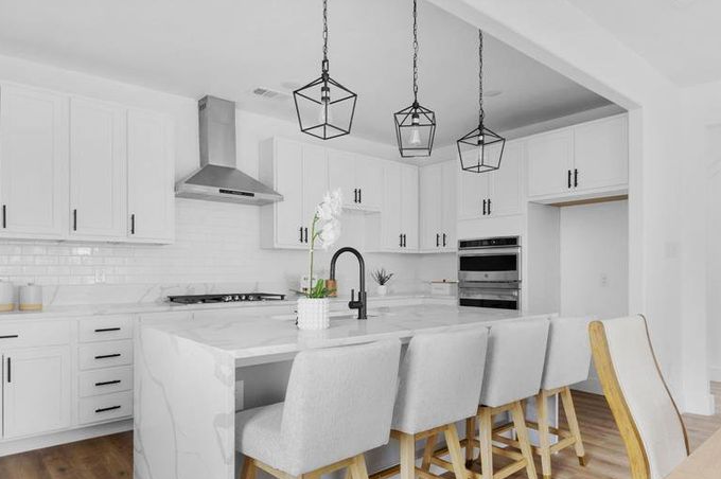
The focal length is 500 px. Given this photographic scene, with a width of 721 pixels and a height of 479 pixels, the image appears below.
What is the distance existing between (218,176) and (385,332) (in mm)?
2840

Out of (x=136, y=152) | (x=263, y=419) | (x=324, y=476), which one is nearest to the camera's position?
(x=263, y=419)

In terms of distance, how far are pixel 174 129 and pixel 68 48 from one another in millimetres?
955

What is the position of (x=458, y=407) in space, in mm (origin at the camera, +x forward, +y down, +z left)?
(2100, 711, -414)

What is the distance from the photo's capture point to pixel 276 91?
4.50 m

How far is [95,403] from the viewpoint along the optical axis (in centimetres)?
354

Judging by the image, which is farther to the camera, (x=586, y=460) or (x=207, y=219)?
(x=207, y=219)

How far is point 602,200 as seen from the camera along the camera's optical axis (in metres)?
4.79

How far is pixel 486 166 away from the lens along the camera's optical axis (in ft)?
11.3

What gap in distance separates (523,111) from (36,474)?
4.88 metres

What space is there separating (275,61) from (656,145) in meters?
3.06

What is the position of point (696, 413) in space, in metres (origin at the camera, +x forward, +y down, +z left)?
(4.03, 1.43, -2.74)

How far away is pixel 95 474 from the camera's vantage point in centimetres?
292

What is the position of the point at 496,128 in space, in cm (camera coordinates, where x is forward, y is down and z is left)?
(564, -123, -152)

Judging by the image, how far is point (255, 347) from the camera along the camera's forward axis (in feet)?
5.77

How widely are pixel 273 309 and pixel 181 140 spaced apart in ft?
5.77

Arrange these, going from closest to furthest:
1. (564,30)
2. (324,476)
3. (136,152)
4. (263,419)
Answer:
(263,419), (324,476), (564,30), (136,152)

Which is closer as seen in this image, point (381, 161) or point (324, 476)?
point (324, 476)

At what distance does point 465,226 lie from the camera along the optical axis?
5418mm

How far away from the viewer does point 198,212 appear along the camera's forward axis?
4.69m

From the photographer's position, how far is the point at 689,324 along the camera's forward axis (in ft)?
13.5

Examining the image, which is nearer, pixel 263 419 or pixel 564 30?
pixel 263 419

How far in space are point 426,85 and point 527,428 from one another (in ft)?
9.24
